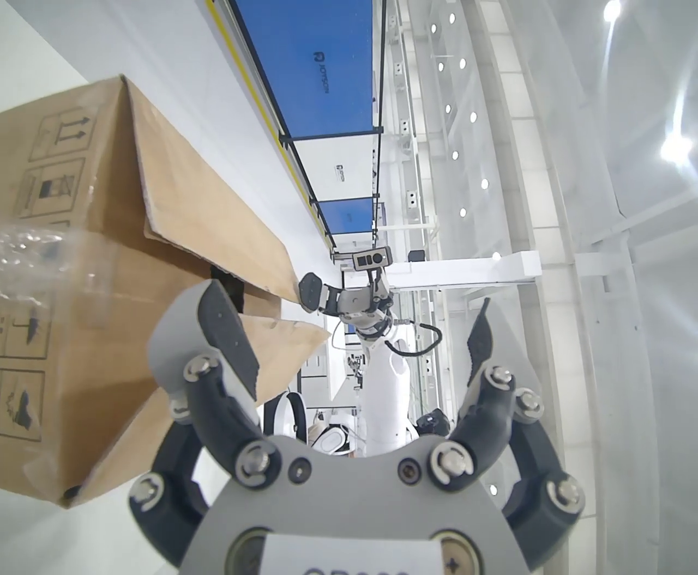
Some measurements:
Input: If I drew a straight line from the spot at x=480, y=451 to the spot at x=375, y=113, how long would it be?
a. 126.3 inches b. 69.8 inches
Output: a. 126.3 inches
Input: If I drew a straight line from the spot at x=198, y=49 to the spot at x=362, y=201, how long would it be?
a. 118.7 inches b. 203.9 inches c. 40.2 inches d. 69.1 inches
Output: a. 118.7 inches
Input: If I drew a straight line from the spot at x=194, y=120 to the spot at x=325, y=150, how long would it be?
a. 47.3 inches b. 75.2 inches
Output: b. 75.2 inches
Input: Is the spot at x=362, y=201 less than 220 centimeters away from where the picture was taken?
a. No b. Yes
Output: a. No
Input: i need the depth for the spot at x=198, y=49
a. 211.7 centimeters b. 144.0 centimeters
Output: b. 144.0 centimeters
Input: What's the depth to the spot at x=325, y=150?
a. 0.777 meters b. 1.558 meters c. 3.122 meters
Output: c. 3.122 meters
